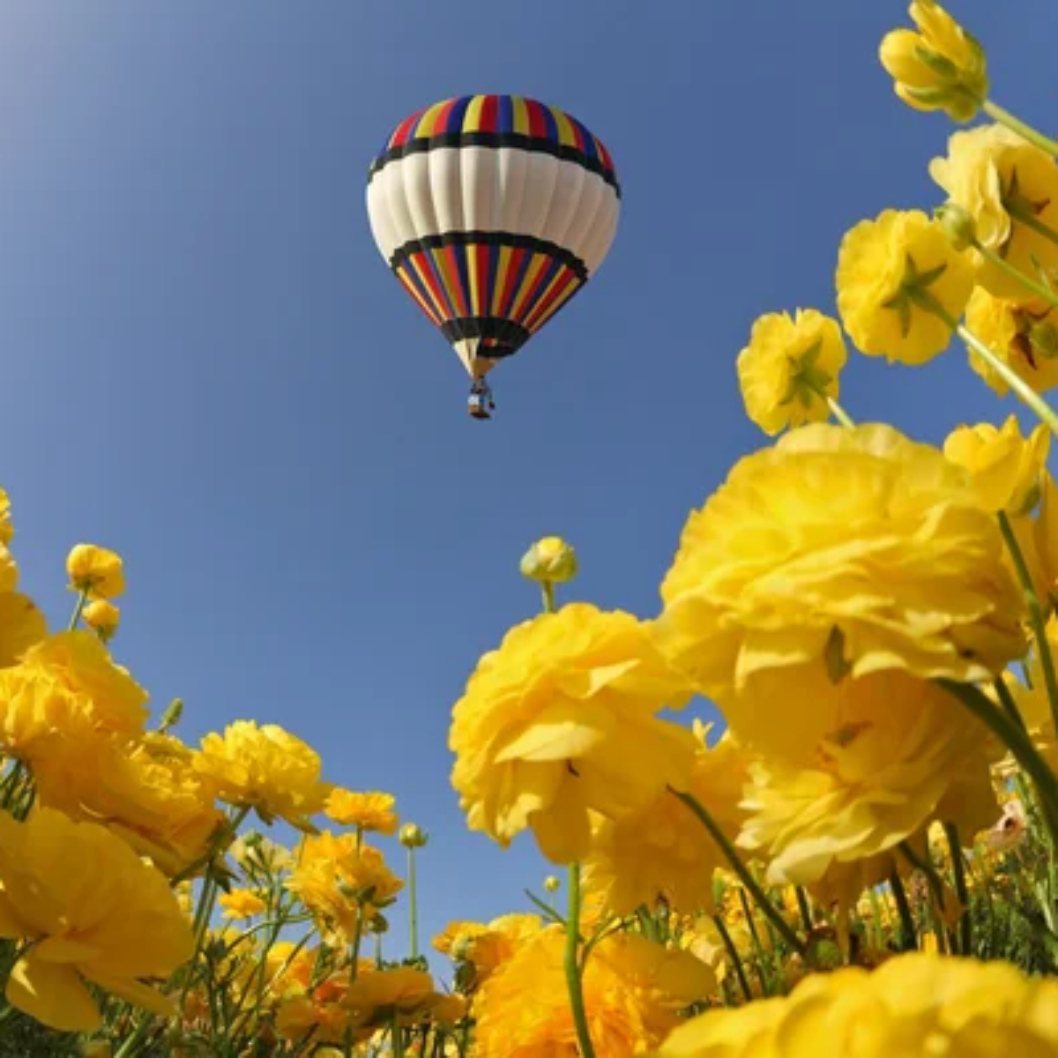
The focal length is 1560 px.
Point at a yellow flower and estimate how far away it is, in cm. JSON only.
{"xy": [839, 569], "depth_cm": 41.9}
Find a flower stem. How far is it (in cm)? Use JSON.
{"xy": [744, 874], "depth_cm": 51.9}
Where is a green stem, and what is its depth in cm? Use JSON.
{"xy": [1043, 659], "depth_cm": 45.9}
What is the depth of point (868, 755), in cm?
44.5
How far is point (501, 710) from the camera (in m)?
0.541
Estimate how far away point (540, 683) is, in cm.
52.7
